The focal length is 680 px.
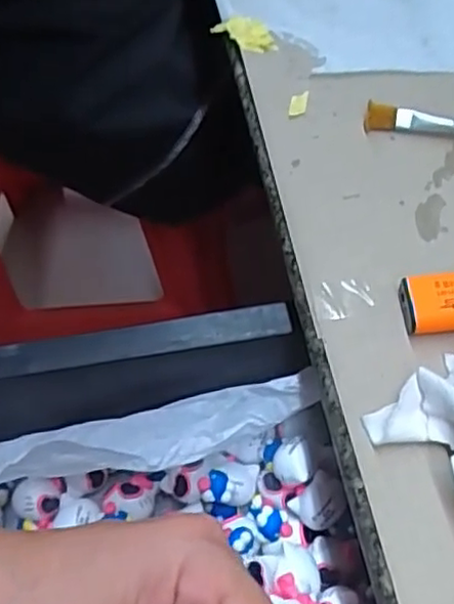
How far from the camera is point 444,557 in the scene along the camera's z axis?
0.229 m

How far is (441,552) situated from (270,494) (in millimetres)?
123

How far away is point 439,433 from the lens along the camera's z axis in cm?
24.5

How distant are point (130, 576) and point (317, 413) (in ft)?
0.600

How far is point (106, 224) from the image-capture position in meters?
1.192

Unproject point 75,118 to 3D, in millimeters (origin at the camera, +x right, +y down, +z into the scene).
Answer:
(-127, -155, 575)

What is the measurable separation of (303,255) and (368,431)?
85mm

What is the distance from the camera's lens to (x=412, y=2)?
0.378m

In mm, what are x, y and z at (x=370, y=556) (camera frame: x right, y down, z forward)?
(49, 87, 235)

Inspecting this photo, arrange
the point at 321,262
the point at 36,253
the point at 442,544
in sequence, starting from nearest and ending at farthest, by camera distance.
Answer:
the point at 442,544, the point at 321,262, the point at 36,253

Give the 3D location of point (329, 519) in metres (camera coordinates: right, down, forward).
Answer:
(0.049, 0.103, 0.326)

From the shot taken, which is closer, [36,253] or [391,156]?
[391,156]

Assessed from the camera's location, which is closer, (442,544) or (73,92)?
(442,544)

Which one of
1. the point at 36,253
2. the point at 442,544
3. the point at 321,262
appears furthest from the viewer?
the point at 36,253

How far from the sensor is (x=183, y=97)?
1.895ft

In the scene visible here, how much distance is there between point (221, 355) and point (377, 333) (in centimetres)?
9.4

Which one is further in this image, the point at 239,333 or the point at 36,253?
the point at 36,253

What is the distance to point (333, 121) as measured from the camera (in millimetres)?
330

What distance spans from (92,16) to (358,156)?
34.3 centimetres

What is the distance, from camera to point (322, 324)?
0.278 meters

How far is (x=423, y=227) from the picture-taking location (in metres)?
0.298

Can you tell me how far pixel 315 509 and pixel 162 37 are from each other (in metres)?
0.417

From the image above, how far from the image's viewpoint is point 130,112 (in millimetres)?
573
